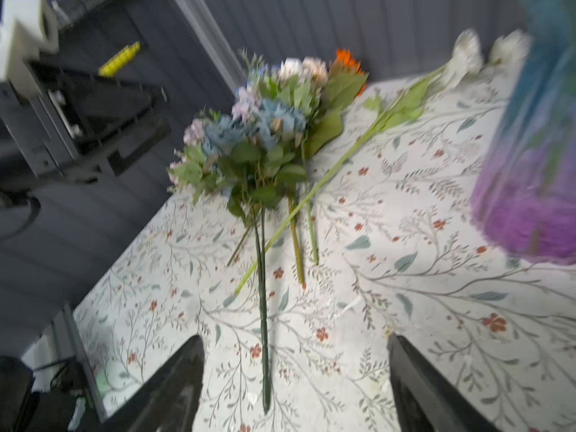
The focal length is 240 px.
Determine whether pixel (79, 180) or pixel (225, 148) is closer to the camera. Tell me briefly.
pixel (79, 180)

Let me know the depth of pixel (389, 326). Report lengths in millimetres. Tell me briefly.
248 mm, roughly.

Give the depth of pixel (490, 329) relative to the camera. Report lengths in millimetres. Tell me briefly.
208 mm from the camera.

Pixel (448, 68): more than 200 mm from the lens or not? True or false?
true

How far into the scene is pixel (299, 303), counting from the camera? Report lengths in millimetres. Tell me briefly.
It's 312 mm away.

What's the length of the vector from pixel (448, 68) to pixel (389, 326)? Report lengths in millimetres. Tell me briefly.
About 357 mm apart.

